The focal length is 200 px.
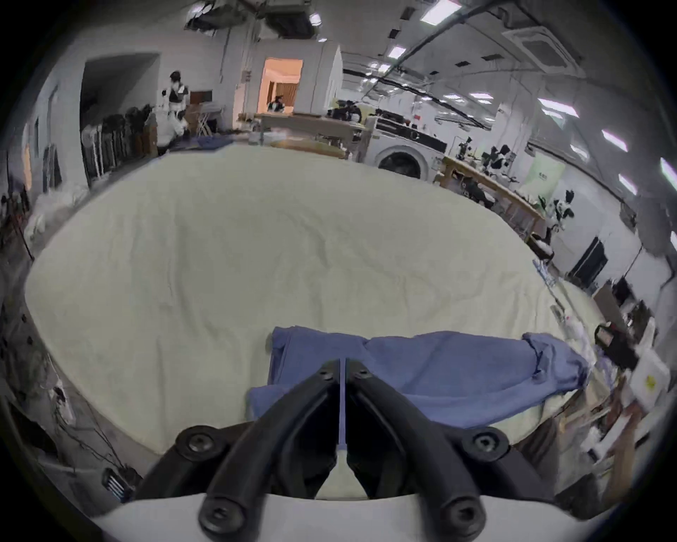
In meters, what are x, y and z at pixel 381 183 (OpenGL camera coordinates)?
(0.167, 0.342, -0.721)

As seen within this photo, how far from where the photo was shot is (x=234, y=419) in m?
0.135

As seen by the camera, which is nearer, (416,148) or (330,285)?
(330,285)

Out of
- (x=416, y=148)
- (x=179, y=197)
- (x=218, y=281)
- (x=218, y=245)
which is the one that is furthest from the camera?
(x=416, y=148)

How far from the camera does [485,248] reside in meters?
0.539

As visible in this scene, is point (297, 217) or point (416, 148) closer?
point (297, 217)

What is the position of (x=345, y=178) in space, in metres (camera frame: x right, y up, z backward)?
(0.025, 0.324, -0.654)

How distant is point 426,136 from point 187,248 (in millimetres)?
1549

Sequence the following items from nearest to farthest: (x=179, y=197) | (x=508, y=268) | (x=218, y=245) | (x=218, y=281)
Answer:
(x=218, y=281)
(x=218, y=245)
(x=179, y=197)
(x=508, y=268)

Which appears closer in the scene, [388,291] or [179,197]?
[388,291]

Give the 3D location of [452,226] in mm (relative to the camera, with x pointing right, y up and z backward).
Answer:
(374, 150, -584)

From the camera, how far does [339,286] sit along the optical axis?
281 mm

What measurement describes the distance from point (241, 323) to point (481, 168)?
5906 mm

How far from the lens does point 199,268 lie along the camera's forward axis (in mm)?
238

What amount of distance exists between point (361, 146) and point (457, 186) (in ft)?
15.241

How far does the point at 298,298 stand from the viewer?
24.9 cm

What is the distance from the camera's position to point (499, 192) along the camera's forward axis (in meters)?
1.350

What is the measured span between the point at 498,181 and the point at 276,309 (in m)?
4.843

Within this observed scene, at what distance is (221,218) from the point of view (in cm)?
33.1

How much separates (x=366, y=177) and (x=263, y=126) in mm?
1164

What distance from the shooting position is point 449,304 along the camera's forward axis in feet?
1.006

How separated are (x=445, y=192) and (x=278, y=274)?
3.501ft

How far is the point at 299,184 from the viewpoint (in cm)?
52.1
